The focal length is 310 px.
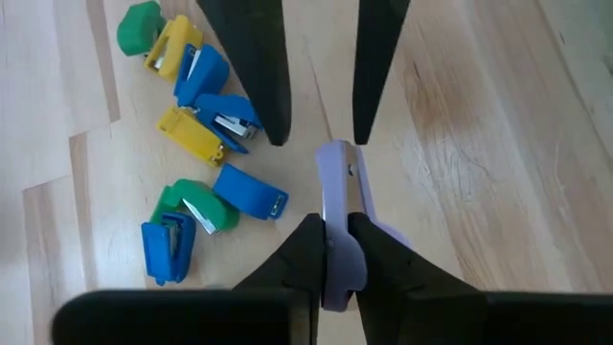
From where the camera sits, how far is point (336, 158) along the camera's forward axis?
103mm

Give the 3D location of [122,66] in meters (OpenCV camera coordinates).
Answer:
(-0.128, -0.074, 0.214)

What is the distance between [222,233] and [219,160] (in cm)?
4.3

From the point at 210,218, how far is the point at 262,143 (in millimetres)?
52

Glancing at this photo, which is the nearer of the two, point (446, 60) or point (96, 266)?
point (446, 60)

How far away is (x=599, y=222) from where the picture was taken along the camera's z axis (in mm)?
143

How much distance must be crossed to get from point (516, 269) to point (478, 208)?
0.033 meters

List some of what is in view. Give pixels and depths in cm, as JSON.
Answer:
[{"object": "small lilac stapler", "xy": [334, 177], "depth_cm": 10.1}]

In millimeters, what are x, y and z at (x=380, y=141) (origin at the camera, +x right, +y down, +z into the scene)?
(40, -18, 169)

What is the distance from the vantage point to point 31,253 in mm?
211

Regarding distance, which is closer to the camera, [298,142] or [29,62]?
[298,142]

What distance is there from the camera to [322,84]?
0.181 meters

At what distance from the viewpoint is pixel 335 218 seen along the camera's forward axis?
96 millimetres

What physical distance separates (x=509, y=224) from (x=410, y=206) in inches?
1.84

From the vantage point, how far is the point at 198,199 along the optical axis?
0.558 ft

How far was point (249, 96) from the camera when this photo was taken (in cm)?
9.7

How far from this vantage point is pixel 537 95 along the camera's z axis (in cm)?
15.5

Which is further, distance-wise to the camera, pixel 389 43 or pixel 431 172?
pixel 431 172
